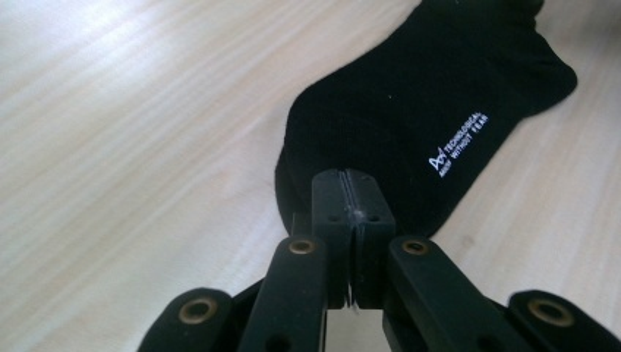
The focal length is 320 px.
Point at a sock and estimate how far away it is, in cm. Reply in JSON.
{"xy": [407, 119], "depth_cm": 16.2}
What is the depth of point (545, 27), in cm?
21.2
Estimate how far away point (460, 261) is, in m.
0.142
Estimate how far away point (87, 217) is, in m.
0.136
